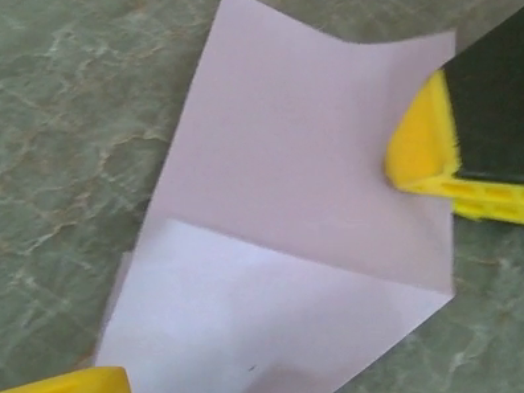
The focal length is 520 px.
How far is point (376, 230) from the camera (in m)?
0.174
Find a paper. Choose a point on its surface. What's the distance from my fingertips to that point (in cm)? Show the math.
Where the fingertips would meet: pixel (328, 391), depth ~ 9.4 cm
Paper: pixel (282, 269), depth ~ 15.7 cm
Forward = object depth - fingertip depth = 15.7 - 9.4 = 6.3 cm
Right of the fingertips ~ -1.3 cm
Down from the fingertips ~ -1.3 cm
Total distance = sqrt(forward**2 + right**2 + down**2) = sqrt(6.3**2 + (-1.3)**2 + (-1.3)**2) = 6.6 cm
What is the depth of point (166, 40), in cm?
18.9
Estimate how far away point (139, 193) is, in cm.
15.9
